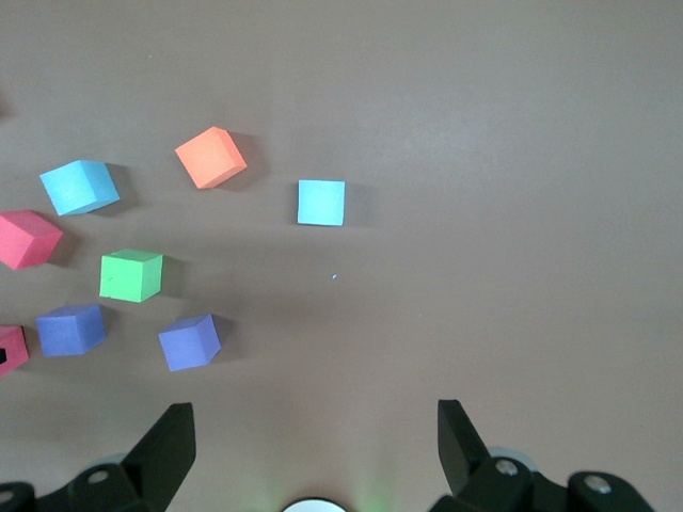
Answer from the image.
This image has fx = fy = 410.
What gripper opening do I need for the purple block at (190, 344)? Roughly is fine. 3 in
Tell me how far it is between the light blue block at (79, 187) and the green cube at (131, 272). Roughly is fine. 5 in
